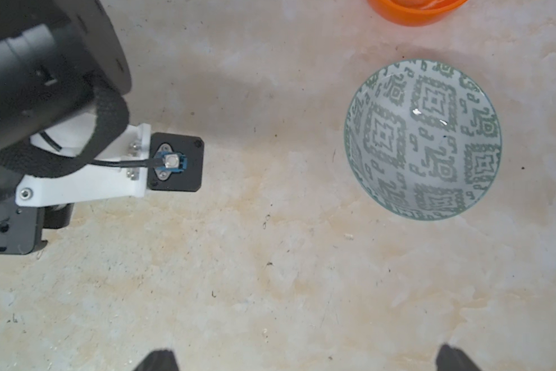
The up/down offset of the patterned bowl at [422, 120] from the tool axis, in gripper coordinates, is 3.7 cm down.
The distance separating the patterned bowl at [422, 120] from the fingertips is 24.6 cm.
